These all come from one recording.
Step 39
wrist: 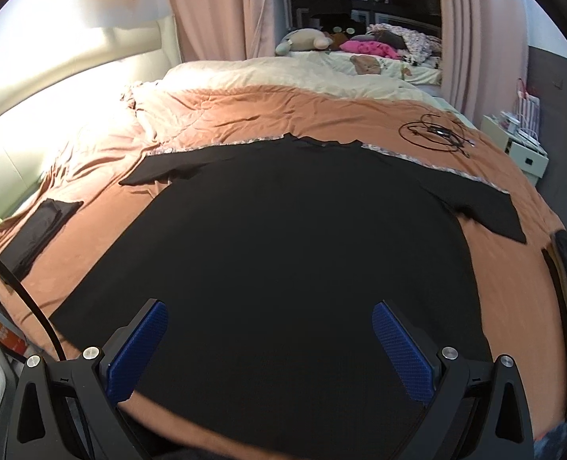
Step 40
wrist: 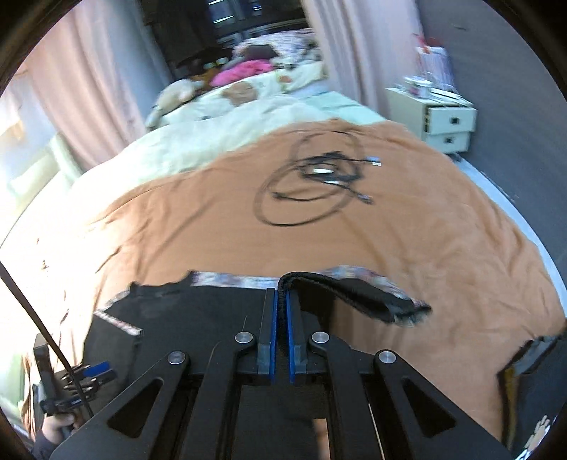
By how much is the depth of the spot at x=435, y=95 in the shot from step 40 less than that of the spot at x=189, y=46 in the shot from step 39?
501 mm
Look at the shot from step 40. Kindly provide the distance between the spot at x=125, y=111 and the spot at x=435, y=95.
about 1795 mm
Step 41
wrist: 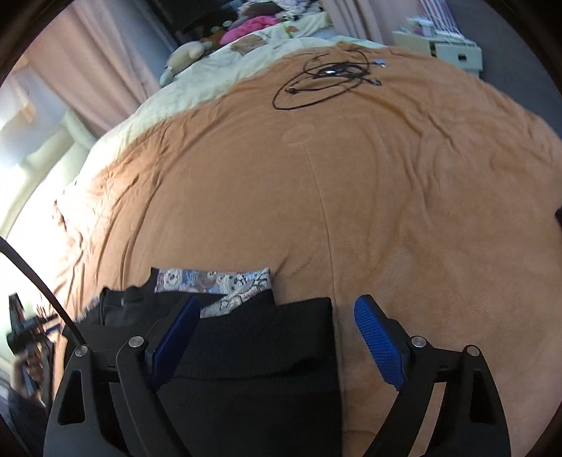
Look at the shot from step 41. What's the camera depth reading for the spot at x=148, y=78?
about 915 mm
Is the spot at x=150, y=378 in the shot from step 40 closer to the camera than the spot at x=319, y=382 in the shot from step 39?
yes
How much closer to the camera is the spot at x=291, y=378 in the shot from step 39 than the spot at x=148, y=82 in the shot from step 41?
739 mm
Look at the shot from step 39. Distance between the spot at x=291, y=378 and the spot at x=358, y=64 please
about 1749 mm
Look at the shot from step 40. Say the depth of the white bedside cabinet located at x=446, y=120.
about 815 mm
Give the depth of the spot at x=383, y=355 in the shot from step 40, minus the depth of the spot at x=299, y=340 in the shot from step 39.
-162 mm
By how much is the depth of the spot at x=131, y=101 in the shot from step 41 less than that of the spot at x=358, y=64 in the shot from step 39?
312 mm
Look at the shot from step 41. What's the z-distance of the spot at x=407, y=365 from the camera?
about 60 mm
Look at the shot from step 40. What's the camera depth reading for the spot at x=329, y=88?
about 1119 mm
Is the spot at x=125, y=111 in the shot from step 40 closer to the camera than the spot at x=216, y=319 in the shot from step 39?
no
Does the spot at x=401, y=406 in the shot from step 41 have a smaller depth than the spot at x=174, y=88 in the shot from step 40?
yes
